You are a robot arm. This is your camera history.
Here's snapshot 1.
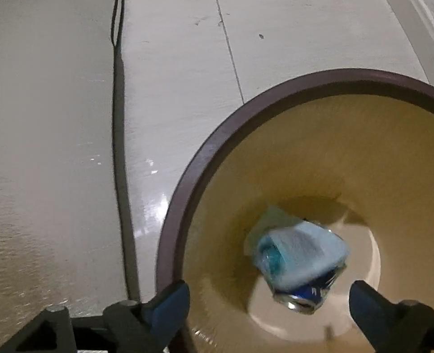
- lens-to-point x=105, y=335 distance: 8.3 cm.
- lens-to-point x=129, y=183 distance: 45.1 cm.
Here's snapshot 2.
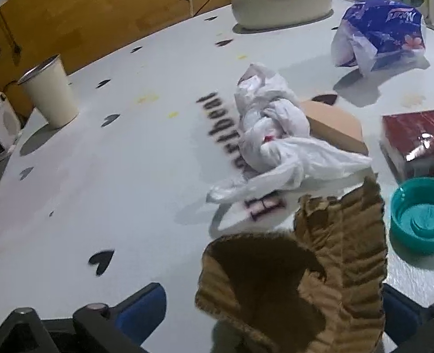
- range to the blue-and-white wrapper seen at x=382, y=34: 31.0 cm.
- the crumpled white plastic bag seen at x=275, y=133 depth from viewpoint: 23.9 cm.
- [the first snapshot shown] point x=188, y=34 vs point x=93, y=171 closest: Point x=93, y=171.
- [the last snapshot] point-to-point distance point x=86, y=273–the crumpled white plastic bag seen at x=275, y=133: 18.3 cm.
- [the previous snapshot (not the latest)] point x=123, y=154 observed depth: 46.1 cm.
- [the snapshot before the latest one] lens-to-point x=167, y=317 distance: 10.9 cm.
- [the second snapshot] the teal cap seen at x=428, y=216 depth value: 17.6 cm.
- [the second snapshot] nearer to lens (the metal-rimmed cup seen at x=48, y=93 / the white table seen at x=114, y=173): The white table.
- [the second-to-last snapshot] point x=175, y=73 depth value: 48.6 cm.
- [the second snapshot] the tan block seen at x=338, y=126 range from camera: 25.5 cm.
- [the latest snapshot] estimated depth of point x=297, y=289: 12.3 cm.
